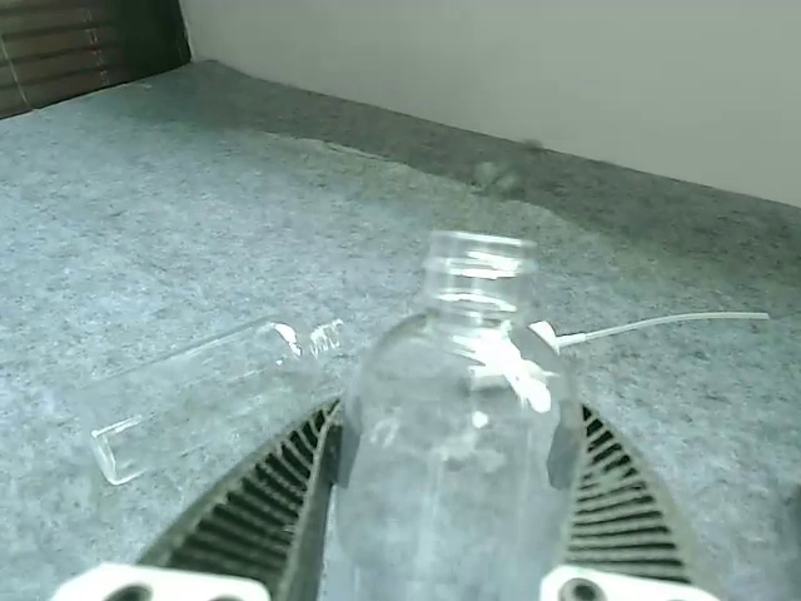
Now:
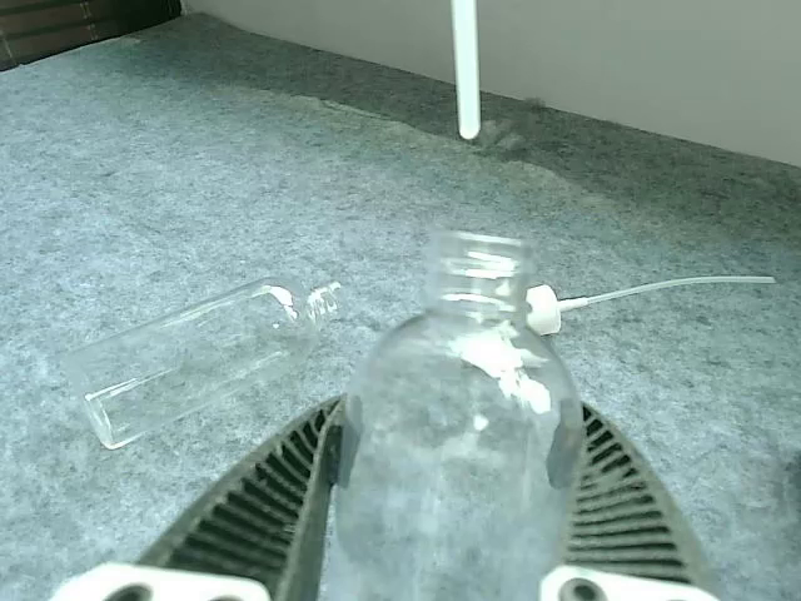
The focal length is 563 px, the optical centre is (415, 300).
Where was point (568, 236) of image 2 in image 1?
[566, 273]
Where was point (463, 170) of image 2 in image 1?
[463, 209]
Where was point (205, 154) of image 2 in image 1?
[212, 195]
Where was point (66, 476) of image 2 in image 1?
[70, 512]
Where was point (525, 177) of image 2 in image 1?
[523, 215]
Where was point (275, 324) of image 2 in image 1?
[279, 361]
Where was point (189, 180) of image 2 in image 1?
[196, 220]
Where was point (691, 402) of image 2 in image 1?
[690, 437]
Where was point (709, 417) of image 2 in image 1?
[707, 452]
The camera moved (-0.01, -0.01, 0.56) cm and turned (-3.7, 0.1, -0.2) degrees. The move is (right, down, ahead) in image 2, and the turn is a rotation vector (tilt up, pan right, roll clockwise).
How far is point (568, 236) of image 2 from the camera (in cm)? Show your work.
Same point in image 1: (566, 273)
Lens distortion: small
Without the rotation = (566, 273) rotated by (3.7, -0.1, 0.2) degrees = (566, 237)
Parallax in x = 566 − 568 = -2 px, too small to triangulate
Depth by eye ≈ 32.9 cm
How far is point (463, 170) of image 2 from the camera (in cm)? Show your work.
Same point in image 1: (463, 209)
Lens distortion: small
Without the rotation = (463, 209) rotated by (3.7, -0.1, 0.2) degrees = (463, 171)
Parallax in y = 171 − 170 = 1 px, too small to triangulate
Depth by eye ≈ 38.7 cm
